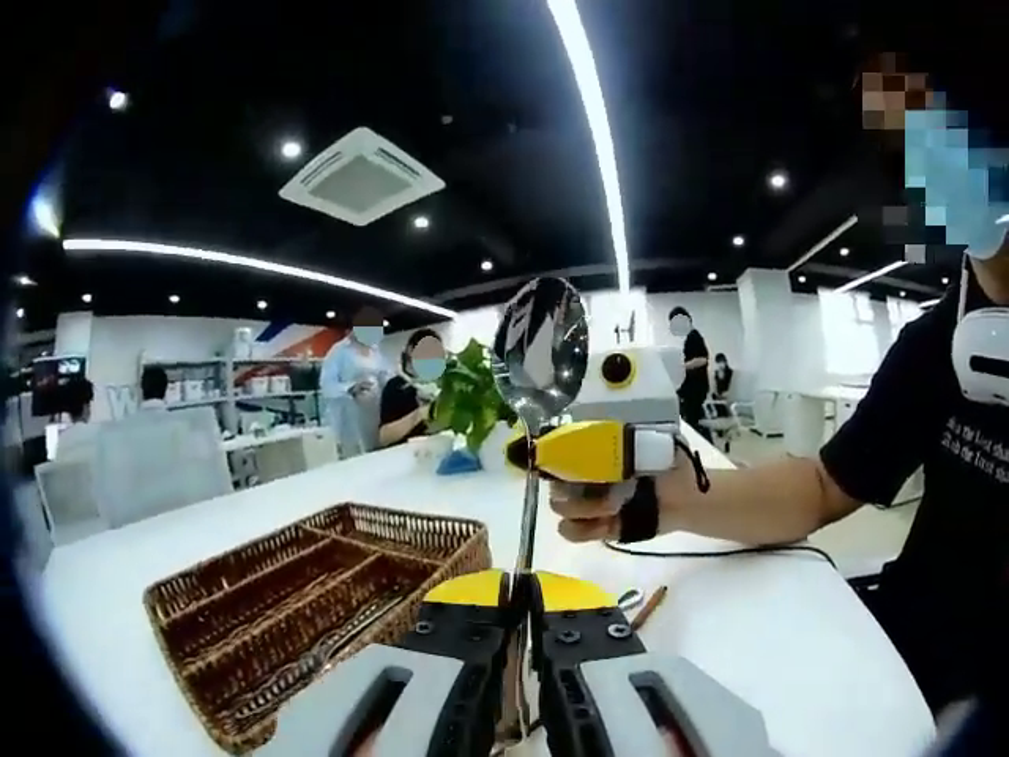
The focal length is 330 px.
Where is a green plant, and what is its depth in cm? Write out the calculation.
Position in the image: (470, 406)
Edges: (446, 369), (493, 425)
Size in pixels = sqrt((493 - 446)^2 + (425 - 369)^2) = 73 px
True size ≈ 16.6 cm
Depth = focal length * true size / size in pixels = 330 * 16.6 / 73 = 75.0 cm
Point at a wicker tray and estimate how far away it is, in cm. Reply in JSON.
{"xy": [327, 607], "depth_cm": 21.2}
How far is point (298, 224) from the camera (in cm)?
237.7
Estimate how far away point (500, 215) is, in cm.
305.3
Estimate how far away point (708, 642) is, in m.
0.177
